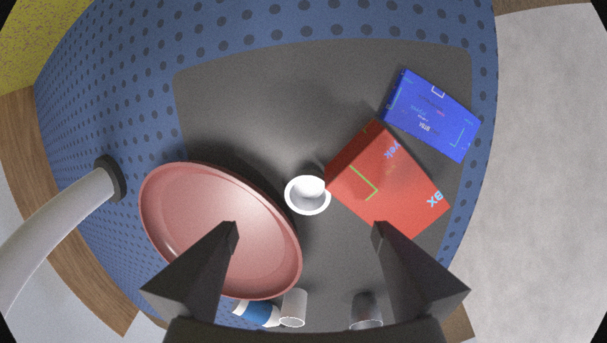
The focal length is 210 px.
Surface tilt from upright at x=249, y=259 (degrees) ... 90°
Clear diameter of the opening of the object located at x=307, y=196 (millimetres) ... 38 millimetres
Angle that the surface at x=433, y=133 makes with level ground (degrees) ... 0°
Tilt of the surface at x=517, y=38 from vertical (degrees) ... 0°
